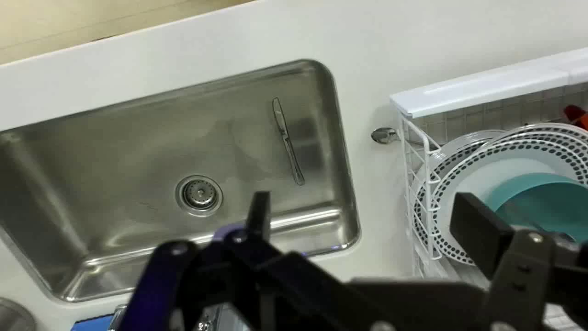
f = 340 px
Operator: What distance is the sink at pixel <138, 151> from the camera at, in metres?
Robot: 0.779
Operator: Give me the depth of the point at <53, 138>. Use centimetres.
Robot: 75.0
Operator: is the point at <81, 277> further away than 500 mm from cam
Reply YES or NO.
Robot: YES
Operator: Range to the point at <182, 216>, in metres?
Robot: 0.866
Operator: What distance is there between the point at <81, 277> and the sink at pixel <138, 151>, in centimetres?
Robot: 36.8
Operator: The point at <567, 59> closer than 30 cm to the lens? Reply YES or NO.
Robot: NO
